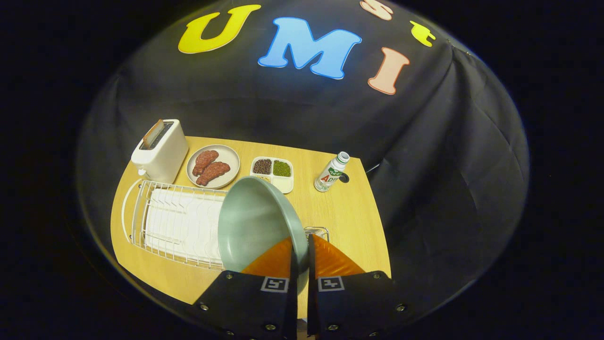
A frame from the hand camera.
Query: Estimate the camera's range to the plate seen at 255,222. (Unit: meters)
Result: 0.215
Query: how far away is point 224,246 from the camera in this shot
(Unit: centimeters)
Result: 21.5
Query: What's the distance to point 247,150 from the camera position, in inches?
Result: 23.6
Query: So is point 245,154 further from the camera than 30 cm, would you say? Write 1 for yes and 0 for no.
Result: 1
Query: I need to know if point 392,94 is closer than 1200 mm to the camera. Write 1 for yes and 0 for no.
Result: 1
